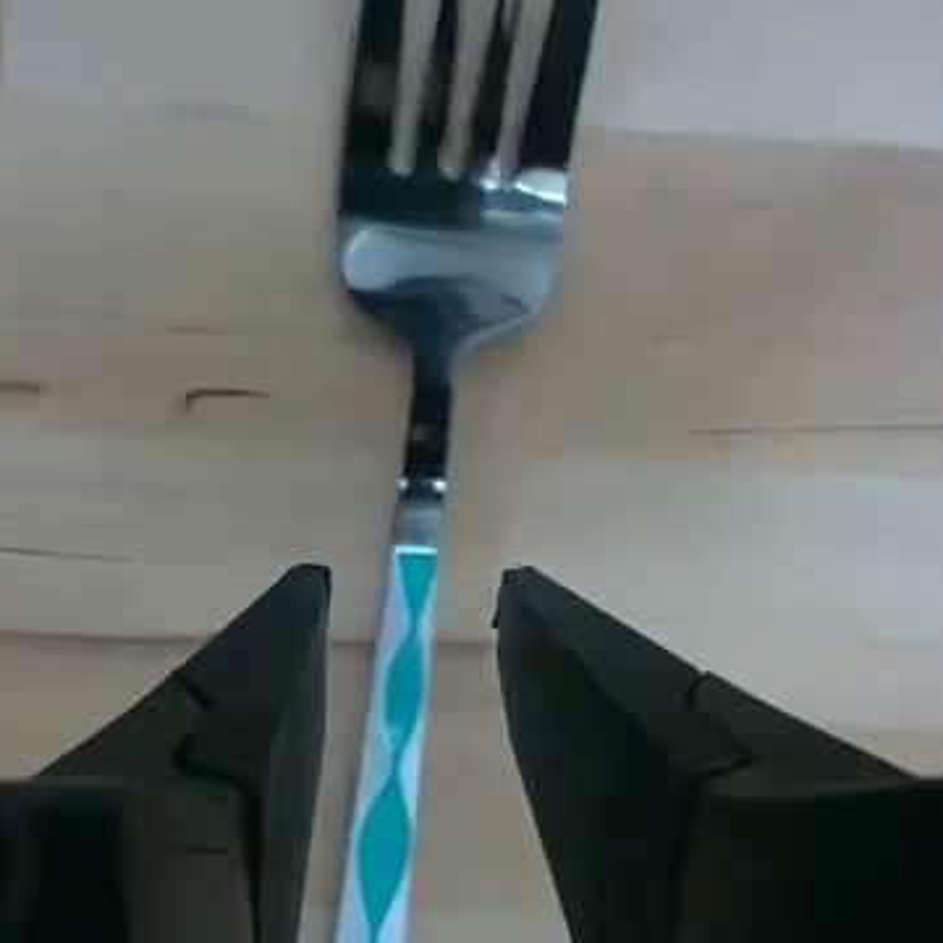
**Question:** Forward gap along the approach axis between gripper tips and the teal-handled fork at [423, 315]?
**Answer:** about 0.7 in

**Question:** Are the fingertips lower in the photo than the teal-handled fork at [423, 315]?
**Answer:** yes

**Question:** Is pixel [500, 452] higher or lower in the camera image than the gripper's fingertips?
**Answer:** higher

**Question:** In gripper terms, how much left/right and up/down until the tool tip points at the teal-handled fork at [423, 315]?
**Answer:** left: 0.0 in; up: 1.4 in

